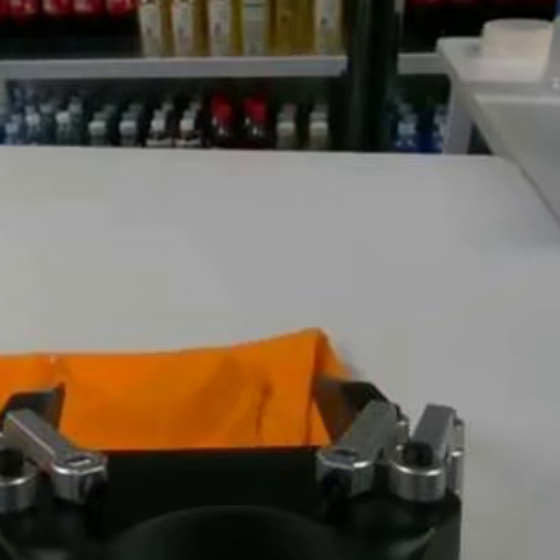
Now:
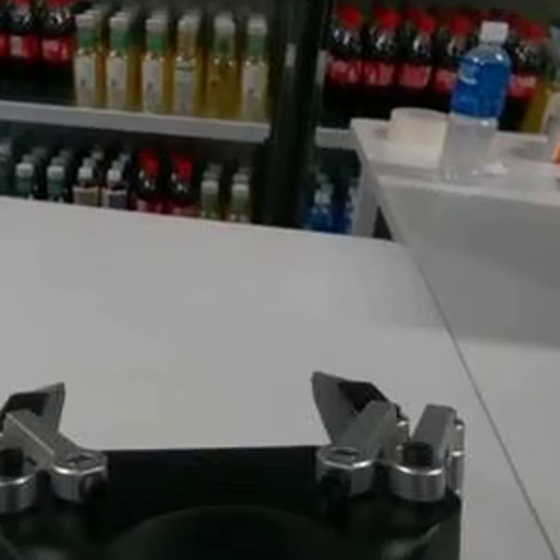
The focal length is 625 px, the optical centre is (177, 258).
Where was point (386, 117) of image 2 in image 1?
[477, 33]
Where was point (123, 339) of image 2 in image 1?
[225, 278]
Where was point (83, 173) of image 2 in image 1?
[155, 126]
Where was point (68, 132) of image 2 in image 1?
[137, 86]
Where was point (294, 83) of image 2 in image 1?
[370, 11]
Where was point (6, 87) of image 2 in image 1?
[73, 45]
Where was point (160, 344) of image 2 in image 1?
[265, 281]
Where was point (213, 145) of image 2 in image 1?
[287, 84]
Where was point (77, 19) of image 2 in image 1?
out of view
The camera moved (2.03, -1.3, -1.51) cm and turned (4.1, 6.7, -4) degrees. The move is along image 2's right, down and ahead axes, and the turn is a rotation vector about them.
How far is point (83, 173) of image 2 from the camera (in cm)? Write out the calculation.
Same point in image 1: (155, 126)
Lens distortion: small
Corrected for the turn = (155, 126) rotated by (-4.1, -6.7, 4) degrees = (90, 167)
Disparity in x = 90 - 83 = 7 px, too small to triangulate
Depth by eye ~ 141.5 cm
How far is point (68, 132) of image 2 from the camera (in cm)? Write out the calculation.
Same point in image 1: (137, 86)
Lens distortion: small
Corrected for the turn = (137, 86) rotated by (-4.1, -6.7, 4) degrees = (75, 126)
Disparity in x = 75 - 68 = 7 px, too small to triangulate
Depth by eye ~ 158.6 cm
